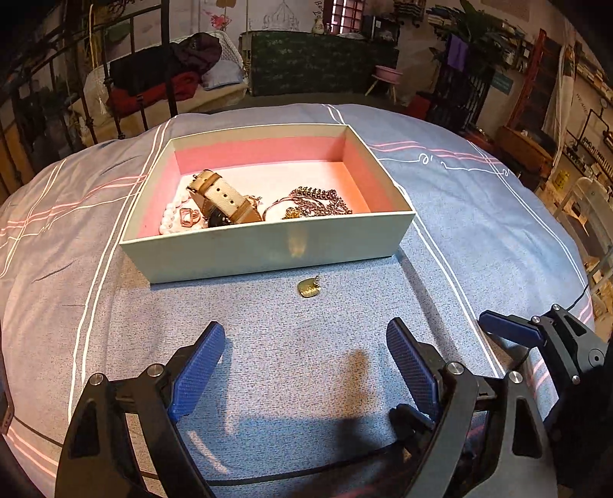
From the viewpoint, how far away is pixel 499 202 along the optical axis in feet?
0.90

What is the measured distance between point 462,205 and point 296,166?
0.682 ft

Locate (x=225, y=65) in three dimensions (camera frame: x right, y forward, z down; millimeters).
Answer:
(-525, 1078, -1250)

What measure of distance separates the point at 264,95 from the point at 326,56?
0.83m

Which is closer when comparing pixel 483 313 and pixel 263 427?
pixel 263 427

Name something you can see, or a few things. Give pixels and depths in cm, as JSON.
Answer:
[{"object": "box", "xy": [268, 249], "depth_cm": 14.8}]

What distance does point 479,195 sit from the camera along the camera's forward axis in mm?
275

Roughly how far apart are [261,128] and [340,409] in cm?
25.3

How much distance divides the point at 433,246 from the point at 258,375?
0.18 m

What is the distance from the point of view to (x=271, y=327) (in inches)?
5.52

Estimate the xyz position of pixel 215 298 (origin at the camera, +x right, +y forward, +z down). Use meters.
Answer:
(-0.062, 0.149, 0.028)

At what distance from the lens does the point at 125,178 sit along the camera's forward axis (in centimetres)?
24.9

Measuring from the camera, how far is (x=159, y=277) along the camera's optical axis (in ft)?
0.48

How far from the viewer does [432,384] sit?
64 mm

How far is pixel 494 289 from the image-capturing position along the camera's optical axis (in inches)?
6.57

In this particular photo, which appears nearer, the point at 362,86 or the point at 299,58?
the point at 299,58

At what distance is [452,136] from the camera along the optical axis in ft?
1.28

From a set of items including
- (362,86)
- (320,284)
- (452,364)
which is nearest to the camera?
(452,364)
